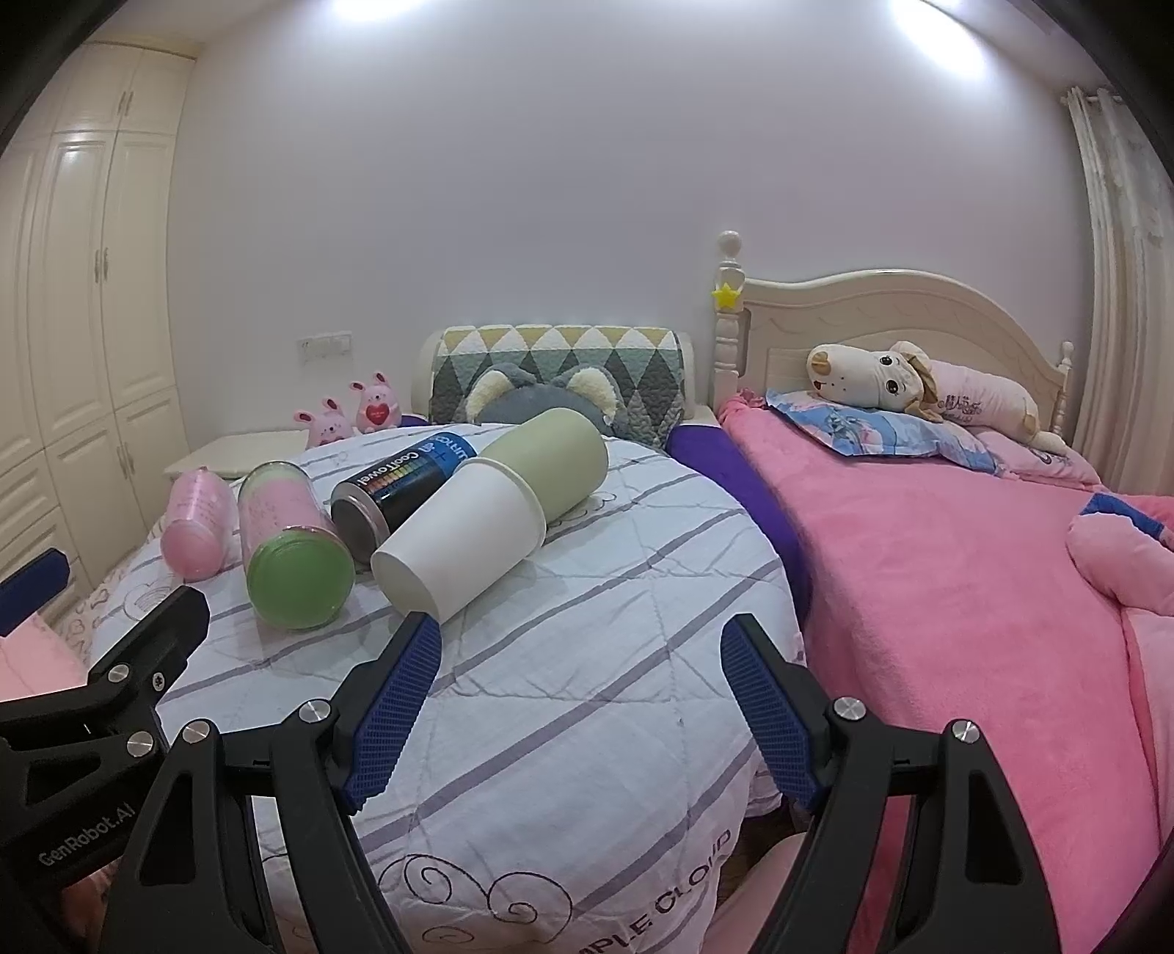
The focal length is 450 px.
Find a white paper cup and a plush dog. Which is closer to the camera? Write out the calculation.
White paper cup: pixel (483, 521), depth ~ 24.1 cm
Plush dog: pixel (899, 379), depth ~ 95.9 cm
Compare the depths: 24.1 < 95.9
Answer: white paper cup
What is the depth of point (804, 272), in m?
1.098
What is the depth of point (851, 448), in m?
0.857
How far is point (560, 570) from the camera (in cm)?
28.1
